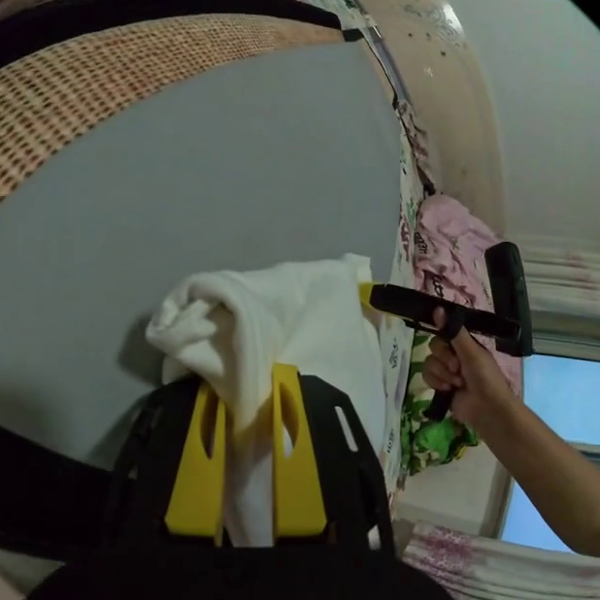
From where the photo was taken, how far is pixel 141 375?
0.155 m

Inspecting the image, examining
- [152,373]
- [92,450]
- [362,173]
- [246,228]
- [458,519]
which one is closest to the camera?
[92,450]

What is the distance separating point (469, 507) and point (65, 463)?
6.371ft

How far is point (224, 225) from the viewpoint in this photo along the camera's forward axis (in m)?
0.229

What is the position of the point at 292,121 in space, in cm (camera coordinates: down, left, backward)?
(-24.6, 0.0, -34.1)

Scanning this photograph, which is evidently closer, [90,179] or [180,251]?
[90,179]

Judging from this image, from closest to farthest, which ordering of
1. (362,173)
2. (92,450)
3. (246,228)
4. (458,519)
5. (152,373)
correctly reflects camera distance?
(92,450)
(152,373)
(246,228)
(362,173)
(458,519)

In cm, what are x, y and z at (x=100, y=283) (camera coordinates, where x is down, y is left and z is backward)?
(-1.6, 11.9, -13.8)

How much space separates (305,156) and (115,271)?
301mm

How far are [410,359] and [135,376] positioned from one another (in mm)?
1084

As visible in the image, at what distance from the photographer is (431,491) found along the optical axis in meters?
1.336

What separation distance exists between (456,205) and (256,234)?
5.510ft

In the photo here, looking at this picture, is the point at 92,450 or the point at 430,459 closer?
the point at 92,450

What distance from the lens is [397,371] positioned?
2.730 feet

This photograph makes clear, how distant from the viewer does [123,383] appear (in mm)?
143

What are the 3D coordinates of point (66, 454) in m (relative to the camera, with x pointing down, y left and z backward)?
(0.086, 0.138, -0.102)

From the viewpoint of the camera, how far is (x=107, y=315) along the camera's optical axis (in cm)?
14.0

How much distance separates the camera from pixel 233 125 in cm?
24.6

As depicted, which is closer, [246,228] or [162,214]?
[162,214]

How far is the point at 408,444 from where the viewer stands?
1163mm

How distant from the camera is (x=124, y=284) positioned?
15.2cm

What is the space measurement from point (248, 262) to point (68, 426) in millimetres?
198

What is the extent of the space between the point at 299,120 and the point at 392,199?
1.723ft
